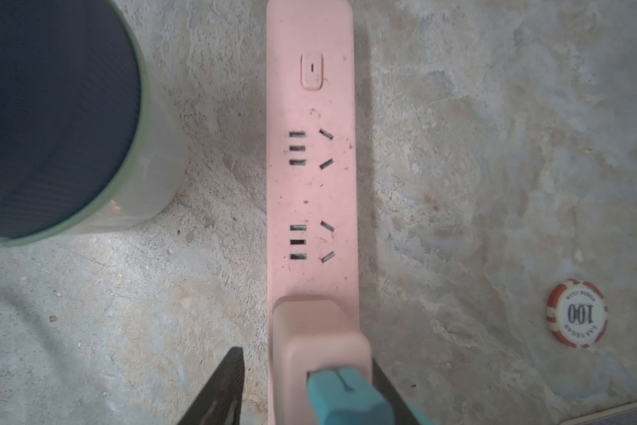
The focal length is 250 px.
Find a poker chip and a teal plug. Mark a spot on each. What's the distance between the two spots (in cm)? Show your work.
Poker chip: at (578, 313), depth ≈ 16.0 cm
Teal plug: at (347, 400), depth ≈ 6.1 cm
Difference in the image plane ≈ 17.1 cm
Depth difference = 16.0 - 6.1 = 9.9 cm
Total distance = √(difference in the image plane² + depth difference²) = √(17.1² + 9.9²) = 19.8 cm
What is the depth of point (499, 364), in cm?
15.6
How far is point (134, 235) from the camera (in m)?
0.14
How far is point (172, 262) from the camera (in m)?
0.14
